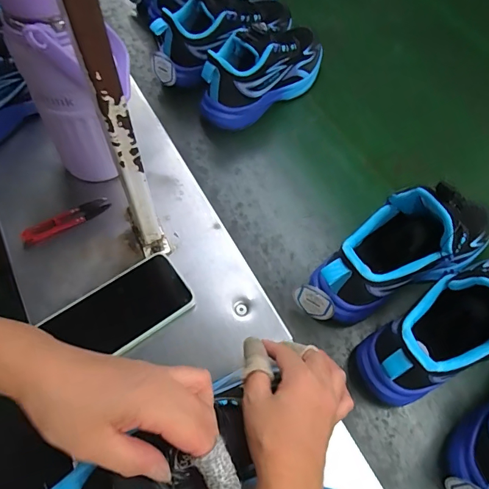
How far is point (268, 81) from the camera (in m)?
0.561
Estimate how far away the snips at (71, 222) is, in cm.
47.9
